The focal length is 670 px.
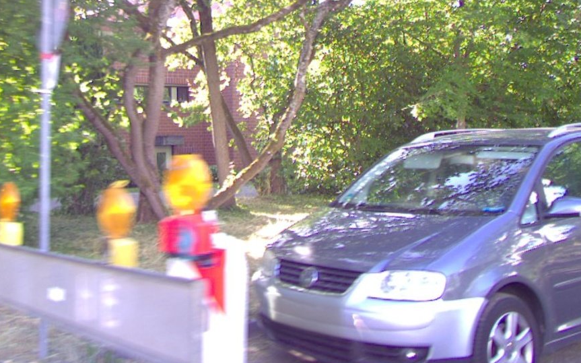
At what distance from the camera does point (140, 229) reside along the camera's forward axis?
9663mm

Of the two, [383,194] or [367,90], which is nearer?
[383,194]

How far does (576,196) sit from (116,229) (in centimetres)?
656

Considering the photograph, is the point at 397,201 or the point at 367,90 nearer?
the point at 397,201

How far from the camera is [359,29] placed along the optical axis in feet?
49.8

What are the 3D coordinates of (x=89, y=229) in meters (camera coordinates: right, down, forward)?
(-3.07, 0.72, 9.98)

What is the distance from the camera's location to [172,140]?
84.5ft

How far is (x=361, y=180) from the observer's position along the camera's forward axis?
5664 millimetres

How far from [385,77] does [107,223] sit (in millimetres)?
9054

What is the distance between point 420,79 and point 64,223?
33.1 ft

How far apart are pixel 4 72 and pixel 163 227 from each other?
4.43 meters

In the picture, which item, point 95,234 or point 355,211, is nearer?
point 355,211

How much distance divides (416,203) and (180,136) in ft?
71.2

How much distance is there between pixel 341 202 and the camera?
5.48 metres

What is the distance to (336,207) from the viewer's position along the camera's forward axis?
208 inches

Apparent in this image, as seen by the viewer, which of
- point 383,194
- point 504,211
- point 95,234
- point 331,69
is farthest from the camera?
point 331,69

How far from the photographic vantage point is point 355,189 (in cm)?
555

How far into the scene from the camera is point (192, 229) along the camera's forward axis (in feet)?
31.3

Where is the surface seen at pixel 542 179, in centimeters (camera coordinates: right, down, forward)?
(162, -3, 478)

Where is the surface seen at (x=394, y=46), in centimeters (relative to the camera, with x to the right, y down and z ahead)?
(218, -282, 1488)

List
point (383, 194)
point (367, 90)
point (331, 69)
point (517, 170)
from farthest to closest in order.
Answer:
point (367, 90), point (331, 69), point (383, 194), point (517, 170)

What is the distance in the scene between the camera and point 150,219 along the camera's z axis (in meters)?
9.95

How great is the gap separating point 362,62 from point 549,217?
44.4 ft
